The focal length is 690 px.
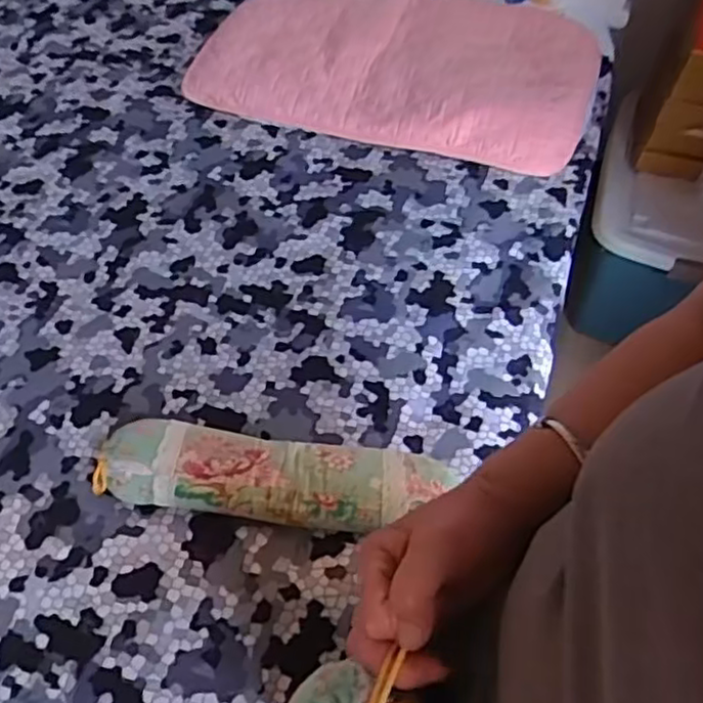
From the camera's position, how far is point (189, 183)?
1099mm

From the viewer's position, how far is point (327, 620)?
707 millimetres

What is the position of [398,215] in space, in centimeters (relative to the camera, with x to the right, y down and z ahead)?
(7.0, -21.2, 106.7)

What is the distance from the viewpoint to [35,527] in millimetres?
731

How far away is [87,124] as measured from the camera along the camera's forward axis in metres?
1.216

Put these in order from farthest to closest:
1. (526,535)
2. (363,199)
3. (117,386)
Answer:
(363,199), (117,386), (526,535)

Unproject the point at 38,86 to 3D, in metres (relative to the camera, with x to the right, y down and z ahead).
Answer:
(-0.631, -0.535, 1.295)

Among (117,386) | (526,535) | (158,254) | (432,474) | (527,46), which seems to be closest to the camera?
(526,535)

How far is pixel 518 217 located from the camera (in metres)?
1.091

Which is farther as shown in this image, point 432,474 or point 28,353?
point 28,353

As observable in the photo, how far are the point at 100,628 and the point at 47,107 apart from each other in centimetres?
99.9

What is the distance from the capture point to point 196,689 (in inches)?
25.76

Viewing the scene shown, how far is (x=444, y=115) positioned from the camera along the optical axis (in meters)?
1.144

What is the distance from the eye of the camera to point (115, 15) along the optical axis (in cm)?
151.8

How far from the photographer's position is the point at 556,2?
4.771 feet

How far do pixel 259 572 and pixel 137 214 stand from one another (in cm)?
60.6

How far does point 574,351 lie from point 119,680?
54.43 inches

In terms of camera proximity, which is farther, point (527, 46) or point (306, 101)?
point (527, 46)

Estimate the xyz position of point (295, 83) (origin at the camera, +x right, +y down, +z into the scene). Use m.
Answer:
(-0.103, -0.484, 1.210)

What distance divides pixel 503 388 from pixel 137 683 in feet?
1.773

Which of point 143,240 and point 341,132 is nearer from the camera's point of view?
point 143,240

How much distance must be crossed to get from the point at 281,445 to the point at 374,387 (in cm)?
17.1

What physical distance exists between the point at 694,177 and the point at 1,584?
5.080 feet
